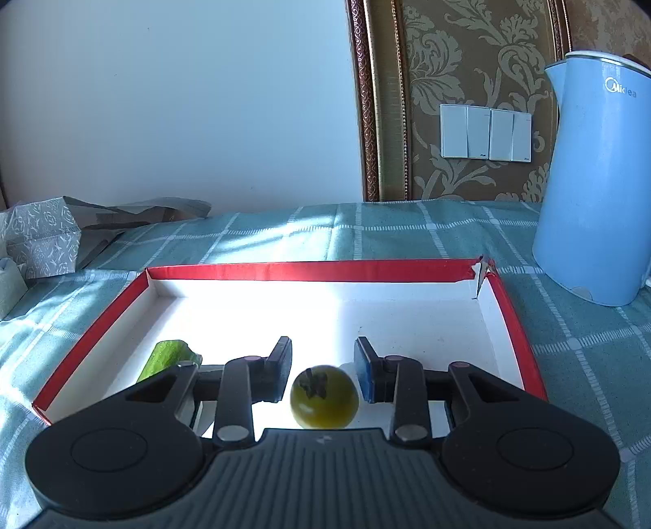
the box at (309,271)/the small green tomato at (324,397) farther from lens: the box
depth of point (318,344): 20.6 cm
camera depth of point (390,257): 30.5 cm
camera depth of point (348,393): 12.1 cm
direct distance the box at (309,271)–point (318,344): 6.6 cm
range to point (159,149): 53.2 cm
